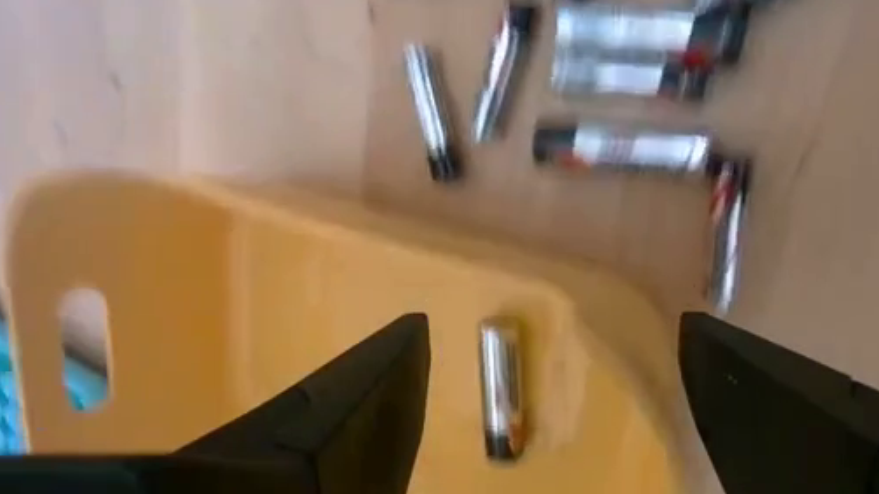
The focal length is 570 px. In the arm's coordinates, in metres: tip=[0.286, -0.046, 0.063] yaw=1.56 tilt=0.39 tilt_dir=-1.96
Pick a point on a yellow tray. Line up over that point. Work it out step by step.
Yellow tray: pixel (202, 309)
Where the gripper would land: (622, 256)
Offset right in the image ~ -0.173 m
Offset up in the image ~ -0.035 m
Image right, in the arm's axes = (cos(yaw), sin(yaw)) = (cos(1.56), sin(1.56)) = (0.011, 1.000)
Image up, in the arm's axes = (-sin(yaw), cos(yaw)) = (-1.000, 0.011)
Move = offset right * image right + offset up * image up = -0.173 * (0.011, 1.000) + (-0.035) * (-1.000, 0.011) = (0.033, -0.173) m
Target = tip + move = (0.286, -0.046) + (0.033, -0.173) = (0.319, -0.219) m
Length of the move = sqrt(0.033**2 + (-0.173)**2) = 0.176 m
Lined up already (within 0.02 m)? 0.176 >= 0.02, so no
